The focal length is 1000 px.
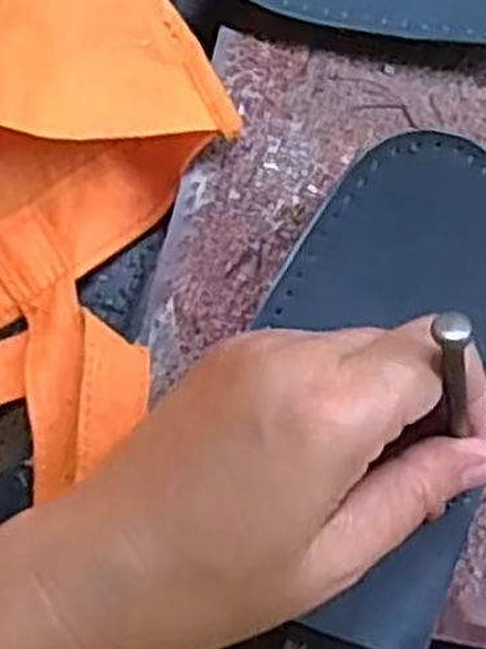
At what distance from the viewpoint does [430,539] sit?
1.013 ft

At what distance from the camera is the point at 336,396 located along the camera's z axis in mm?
249

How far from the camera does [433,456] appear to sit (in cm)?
27.6

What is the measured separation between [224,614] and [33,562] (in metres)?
0.051

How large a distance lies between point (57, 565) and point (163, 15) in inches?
7.93

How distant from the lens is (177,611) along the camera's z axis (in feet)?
0.836

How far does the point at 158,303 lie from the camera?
340 millimetres

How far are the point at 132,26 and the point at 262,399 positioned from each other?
0.165 m

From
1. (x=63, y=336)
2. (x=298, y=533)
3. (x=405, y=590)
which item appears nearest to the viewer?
(x=298, y=533)

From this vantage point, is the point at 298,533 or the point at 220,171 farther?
the point at 220,171

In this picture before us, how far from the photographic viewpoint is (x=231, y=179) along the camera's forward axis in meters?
0.351

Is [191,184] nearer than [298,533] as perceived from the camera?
No

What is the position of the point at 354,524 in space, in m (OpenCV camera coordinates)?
(0.030, 0.054, 0.269)

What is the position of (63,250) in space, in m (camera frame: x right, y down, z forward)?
(-0.063, -0.026, 0.359)

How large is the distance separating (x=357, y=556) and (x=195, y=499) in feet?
0.159

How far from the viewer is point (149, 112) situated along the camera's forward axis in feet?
1.136

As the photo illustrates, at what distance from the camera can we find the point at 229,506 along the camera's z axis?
24.9cm

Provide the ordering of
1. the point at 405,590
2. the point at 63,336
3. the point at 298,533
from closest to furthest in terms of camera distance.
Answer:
1. the point at 298,533
2. the point at 405,590
3. the point at 63,336

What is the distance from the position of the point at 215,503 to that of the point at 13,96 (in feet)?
0.486

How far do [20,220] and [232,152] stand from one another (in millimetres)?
79

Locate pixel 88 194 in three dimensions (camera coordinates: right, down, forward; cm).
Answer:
(-5.5, -4.7, 36.4)

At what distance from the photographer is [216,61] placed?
0.363 m
